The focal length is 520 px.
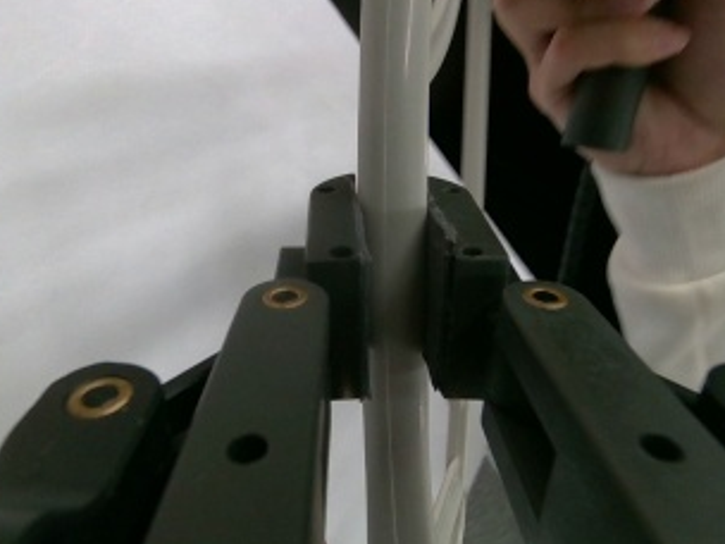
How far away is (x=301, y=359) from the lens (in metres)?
0.067

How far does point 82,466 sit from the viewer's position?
5.1 centimetres

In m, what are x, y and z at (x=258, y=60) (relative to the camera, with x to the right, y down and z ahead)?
(-0.071, -0.143, 0.349)

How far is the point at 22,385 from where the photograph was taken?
0.551ft

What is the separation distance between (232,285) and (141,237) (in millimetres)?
46

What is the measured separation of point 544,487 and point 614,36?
157 millimetres

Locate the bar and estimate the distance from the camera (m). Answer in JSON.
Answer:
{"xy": [392, 106], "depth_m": 0.099}

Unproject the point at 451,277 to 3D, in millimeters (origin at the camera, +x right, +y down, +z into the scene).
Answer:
(15, 1, 86)

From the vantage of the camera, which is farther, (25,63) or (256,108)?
(256,108)

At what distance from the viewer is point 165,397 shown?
7.0 centimetres

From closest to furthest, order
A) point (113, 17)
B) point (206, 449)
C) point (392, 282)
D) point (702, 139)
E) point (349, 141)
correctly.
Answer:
point (206, 449), point (392, 282), point (702, 139), point (113, 17), point (349, 141)

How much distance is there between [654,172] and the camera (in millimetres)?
205

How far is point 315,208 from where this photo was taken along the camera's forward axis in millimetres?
104

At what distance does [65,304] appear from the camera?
7.43 inches

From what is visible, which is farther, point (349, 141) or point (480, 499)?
point (349, 141)

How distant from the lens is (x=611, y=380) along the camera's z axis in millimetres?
63

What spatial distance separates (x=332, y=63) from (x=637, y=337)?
31.1cm
